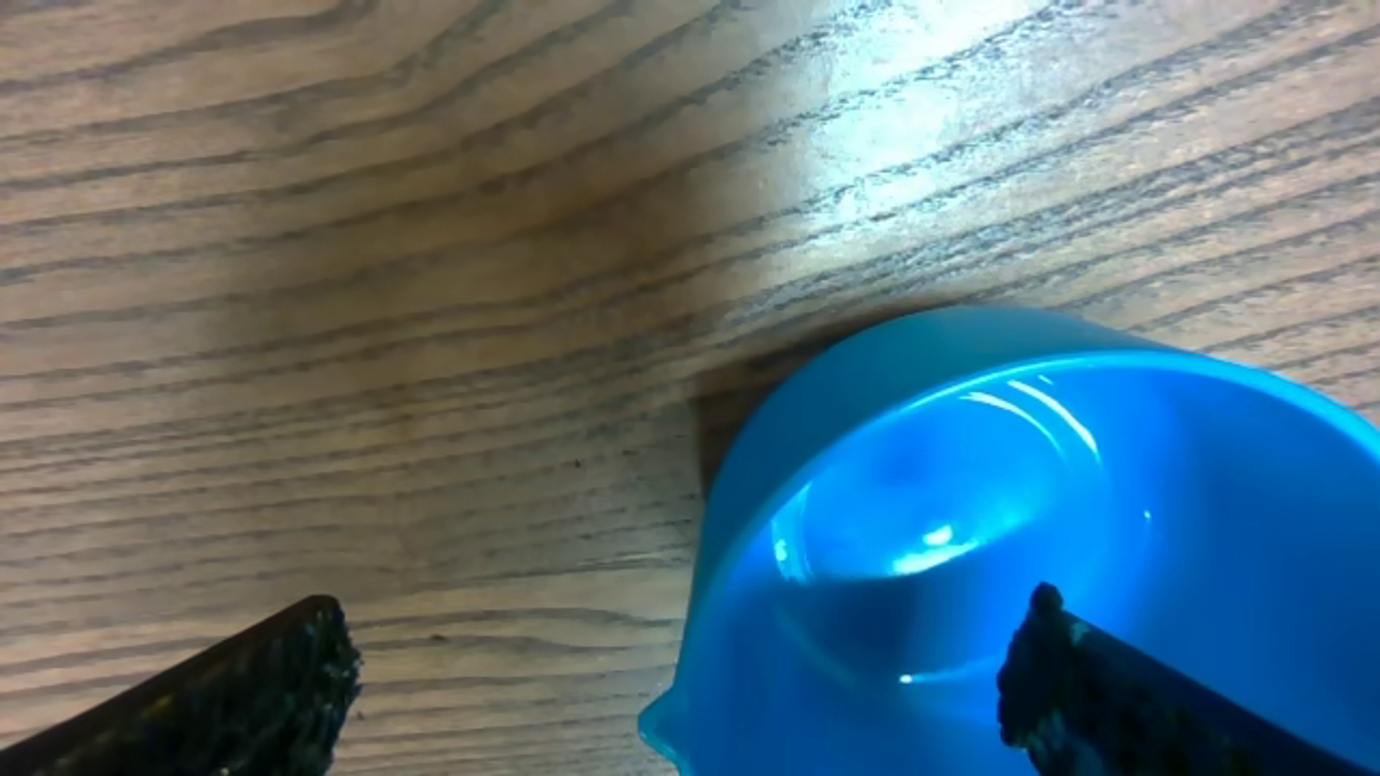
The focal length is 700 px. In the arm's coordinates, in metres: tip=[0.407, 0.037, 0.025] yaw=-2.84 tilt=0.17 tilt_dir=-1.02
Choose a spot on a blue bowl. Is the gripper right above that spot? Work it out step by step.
Blue bowl: at (1003, 449)
Spot straight below the gripper: (684, 637)
Error right in the image ≈ 0.051 m
Error up in the image ≈ 0.017 m
Image right, in the arm's axes = (cos(yaw), sin(yaw)) = (cos(-2.84), sin(-2.84)) = (-0.955, -0.297)
Image up, in the arm's axes = (-sin(yaw), cos(yaw)) = (0.297, -0.955)
Move = error right · image right + error up · image up = 0.051 · (-0.955, -0.297) + 0.017 · (0.297, -0.955) = (-0.044, -0.031) m
Target = tip + move = (0.407, 0.037) + (-0.044, -0.031) = (0.363, 0.006) m
Length of the move = √((-0.044)² + (-0.031)²) = 0.054 m
Lined up (within 0.02 m)? 0.054 ≥ 0.02, so no
